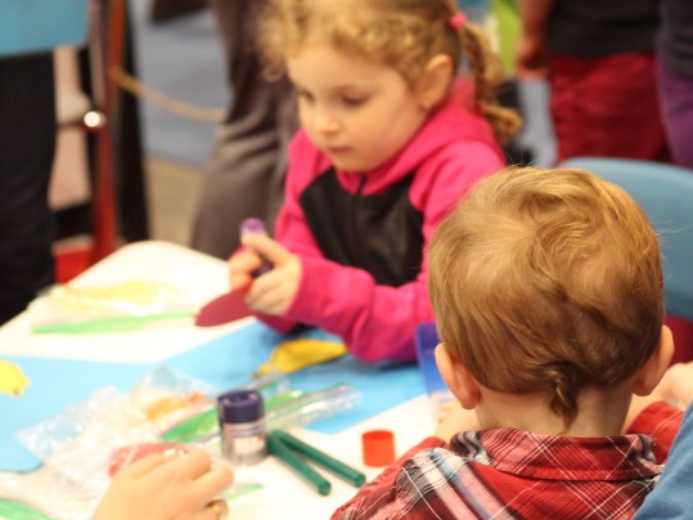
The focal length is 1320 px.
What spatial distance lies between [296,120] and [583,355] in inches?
70.3

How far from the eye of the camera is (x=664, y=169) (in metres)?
1.97

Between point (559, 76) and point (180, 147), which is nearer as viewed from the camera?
point (559, 76)

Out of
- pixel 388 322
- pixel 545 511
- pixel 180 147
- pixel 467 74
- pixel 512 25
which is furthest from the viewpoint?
pixel 180 147

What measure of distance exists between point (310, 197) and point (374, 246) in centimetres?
13

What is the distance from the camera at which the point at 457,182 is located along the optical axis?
1884 millimetres

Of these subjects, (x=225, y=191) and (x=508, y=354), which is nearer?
(x=508, y=354)

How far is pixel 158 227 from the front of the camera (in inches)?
166

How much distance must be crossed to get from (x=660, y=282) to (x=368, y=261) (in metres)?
0.95

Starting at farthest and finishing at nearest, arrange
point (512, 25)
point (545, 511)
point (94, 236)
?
point (94, 236) → point (512, 25) → point (545, 511)

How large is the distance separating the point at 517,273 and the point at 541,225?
0.16 feet

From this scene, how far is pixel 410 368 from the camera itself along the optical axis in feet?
5.68

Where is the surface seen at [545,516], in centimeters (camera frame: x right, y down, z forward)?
(16, 20, 105)

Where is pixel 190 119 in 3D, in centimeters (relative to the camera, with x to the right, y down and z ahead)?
(-60, -55, 510)

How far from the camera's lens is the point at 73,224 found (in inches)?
162

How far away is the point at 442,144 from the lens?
6.30 ft

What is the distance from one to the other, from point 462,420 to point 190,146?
12.0ft

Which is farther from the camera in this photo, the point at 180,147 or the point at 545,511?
the point at 180,147

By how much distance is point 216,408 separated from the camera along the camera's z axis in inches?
61.6

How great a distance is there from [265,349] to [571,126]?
94 centimetres

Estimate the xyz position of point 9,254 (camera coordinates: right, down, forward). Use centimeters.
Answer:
(-67, -1, 260)

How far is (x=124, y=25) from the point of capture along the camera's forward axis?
3859 millimetres

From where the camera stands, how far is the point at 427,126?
1946mm
